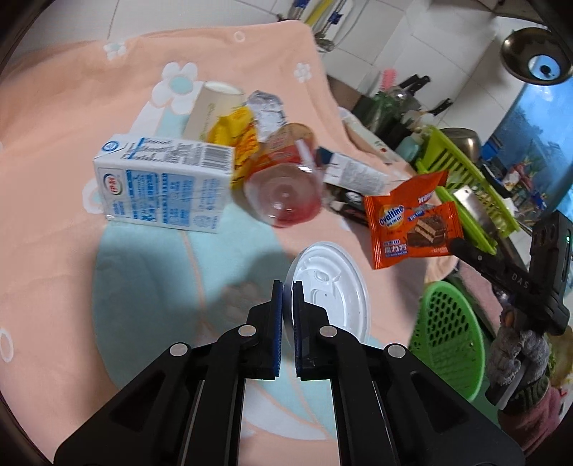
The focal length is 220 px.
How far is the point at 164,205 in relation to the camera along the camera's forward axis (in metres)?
0.149

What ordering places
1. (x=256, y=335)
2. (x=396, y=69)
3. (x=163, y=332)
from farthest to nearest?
(x=396, y=69)
(x=163, y=332)
(x=256, y=335)

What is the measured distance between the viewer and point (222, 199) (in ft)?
0.512

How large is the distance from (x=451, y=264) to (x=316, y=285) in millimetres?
386

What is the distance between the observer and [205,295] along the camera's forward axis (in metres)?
0.151

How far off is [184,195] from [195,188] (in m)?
0.011

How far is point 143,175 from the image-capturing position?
0.124 meters

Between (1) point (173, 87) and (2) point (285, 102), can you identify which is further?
(2) point (285, 102)

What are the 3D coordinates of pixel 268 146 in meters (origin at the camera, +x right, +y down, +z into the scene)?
(-0.019, -0.085, 0.210)

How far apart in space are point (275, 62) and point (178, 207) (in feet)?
1.255

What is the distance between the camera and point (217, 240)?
0.607ft

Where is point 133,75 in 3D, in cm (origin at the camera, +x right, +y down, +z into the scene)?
(-22.3, -22.5, 19.9)

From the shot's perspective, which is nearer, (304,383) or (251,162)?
(304,383)

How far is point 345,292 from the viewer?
17.0 centimetres

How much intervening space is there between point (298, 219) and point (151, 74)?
0.312 m

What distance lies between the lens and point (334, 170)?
0.273m

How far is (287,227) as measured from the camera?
22.9cm

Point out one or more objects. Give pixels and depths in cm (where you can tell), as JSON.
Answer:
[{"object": "lid", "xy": [333, 287], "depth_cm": 16.9}, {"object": "cloth", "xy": [54, 161]}]
